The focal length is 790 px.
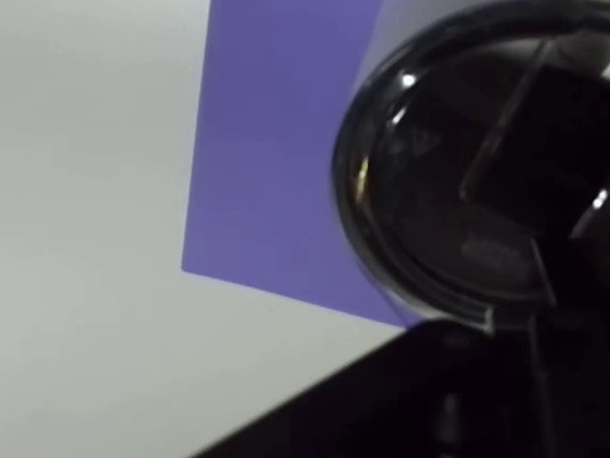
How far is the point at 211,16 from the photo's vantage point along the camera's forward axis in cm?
25.9

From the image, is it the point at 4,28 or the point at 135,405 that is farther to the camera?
the point at 135,405

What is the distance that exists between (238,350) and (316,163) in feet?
0.363

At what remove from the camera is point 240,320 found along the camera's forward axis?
346 millimetres

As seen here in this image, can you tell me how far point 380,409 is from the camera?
10.3cm

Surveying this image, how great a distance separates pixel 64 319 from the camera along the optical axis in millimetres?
367

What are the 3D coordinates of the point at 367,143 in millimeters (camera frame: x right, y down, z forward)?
(13, -18, 161)

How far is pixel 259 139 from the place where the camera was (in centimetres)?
28.4

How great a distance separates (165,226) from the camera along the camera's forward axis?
1.053ft

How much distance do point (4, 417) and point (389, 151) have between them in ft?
1.072

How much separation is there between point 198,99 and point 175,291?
96 millimetres

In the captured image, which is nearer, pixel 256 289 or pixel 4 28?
pixel 4 28

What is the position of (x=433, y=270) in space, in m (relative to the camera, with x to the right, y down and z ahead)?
(0.029, 0.009, 0.176)

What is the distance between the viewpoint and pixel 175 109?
28.5cm

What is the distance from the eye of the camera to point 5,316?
0.374 meters

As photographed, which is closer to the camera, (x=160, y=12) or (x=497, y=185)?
(x=497, y=185)

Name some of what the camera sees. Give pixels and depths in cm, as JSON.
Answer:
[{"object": "slider", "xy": [562, 132], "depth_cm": 15.4}]

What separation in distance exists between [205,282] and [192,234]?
0.083 ft
